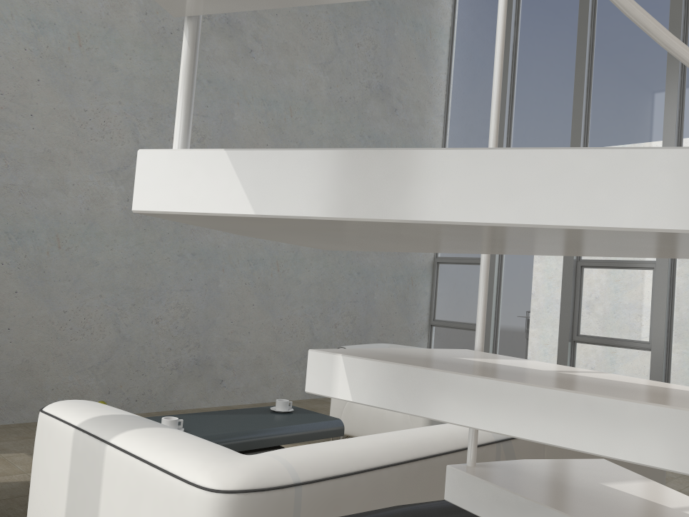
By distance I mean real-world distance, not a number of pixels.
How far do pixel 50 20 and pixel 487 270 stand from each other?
4.51m

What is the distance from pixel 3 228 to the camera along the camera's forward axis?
4.36 meters

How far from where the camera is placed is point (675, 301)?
584 centimetres

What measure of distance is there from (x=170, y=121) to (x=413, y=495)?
14.2 feet

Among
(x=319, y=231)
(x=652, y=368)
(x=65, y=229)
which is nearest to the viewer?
(x=319, y=231)

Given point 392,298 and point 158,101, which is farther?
point 392,298

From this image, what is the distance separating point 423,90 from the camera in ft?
24.9

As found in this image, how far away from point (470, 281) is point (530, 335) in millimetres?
985

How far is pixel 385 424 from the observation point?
428 cm

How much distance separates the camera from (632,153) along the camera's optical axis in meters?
0.45

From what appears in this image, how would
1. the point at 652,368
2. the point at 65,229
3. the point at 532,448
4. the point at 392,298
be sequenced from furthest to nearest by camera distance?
the point at 392,298
the point at 652,368
the point at 65,229
the point at 532,448

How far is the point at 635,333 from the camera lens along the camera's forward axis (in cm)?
606

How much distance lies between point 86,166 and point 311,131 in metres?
2.33

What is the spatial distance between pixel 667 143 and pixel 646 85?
2.29 feet

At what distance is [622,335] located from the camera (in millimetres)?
6142

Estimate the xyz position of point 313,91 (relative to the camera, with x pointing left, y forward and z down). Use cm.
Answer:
(31, 635, -167)

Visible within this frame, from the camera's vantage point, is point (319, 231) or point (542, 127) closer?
point (319, 231)

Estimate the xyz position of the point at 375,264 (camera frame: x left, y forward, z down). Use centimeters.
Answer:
(-35, 704, 7)

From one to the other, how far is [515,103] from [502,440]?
6.00 meters

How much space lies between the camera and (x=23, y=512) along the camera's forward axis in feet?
9.28

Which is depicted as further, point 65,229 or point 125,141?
point 125,141

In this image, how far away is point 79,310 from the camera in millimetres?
4732

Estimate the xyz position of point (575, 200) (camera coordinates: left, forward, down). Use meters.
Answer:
(-0.17, 0.46, -0.04)
